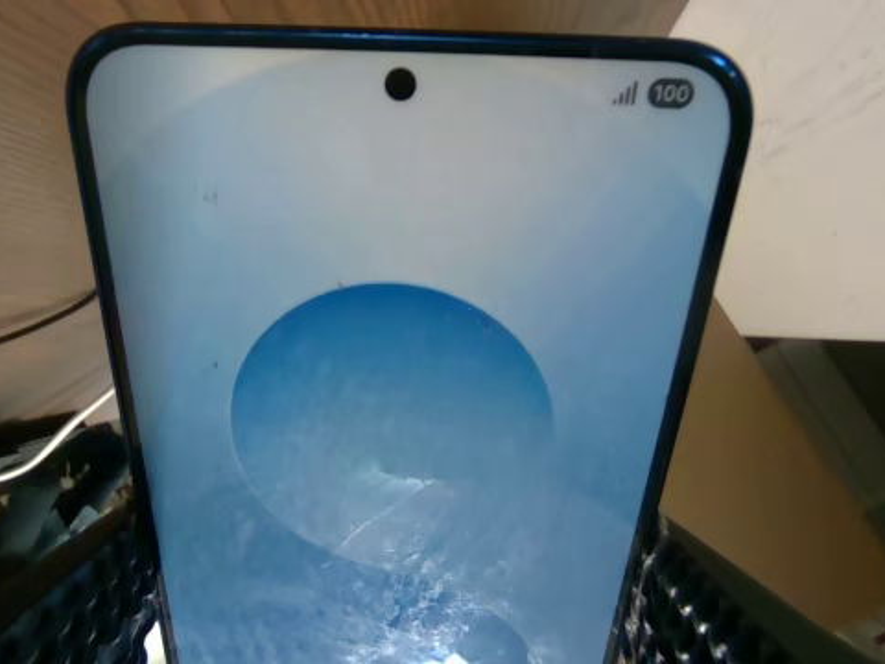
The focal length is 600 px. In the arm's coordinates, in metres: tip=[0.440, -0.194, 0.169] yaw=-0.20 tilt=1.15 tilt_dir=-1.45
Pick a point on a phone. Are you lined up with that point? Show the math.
Phone: pixel (408, 213)
Spot straight below the gripper: (393, 544)
Gap right in the image ~ 0.028 m
Gap up in the image ~ 0.030 m
Image right, in the arm's axes = (cos(yaw), sin(yaw)) = (cos(-0.20), sin(-0.20)) = (0.980, -0.199)
Image up, in the arm's axes = (-sin(yaw), cos(yaw)) = (0.199, 0.980)
Move = gap right * image right + gap up * image up = 0.028 * (0.980, -0.199) + 0.030 * (0.199, 0.980) = (0.033, 0.024) m
Target = tip + move = (0.440, -0.194) + (0.033, 0.024) = (0.473, -0.170) m
Length of the move = sqrt(0.033**2 + 0.024**2) = 0.041 m
Lined up (within 0.02 m)? 0.041 >= 0.02, so no
